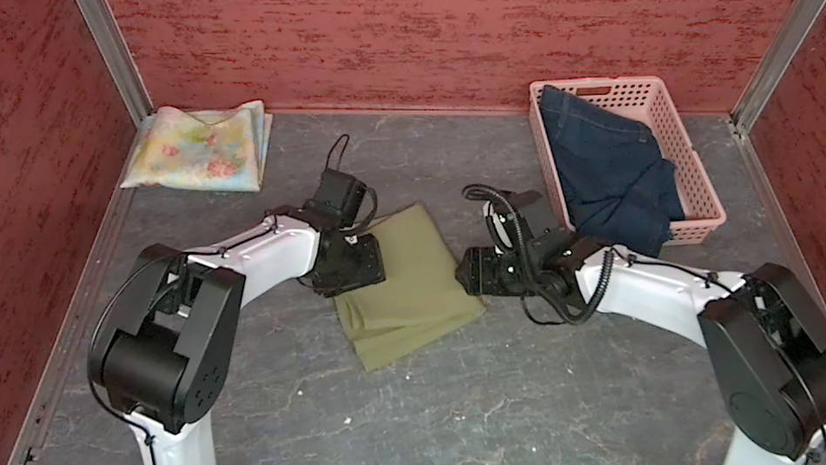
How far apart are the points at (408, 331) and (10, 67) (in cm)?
67.7
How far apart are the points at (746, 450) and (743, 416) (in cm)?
7.0
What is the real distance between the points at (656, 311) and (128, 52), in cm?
100.6
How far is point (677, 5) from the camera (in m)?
1.083
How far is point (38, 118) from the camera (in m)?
0.935
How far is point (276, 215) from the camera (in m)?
0.709
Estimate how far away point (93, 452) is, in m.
0.834
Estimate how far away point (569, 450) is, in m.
0.843
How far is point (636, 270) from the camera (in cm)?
63.0
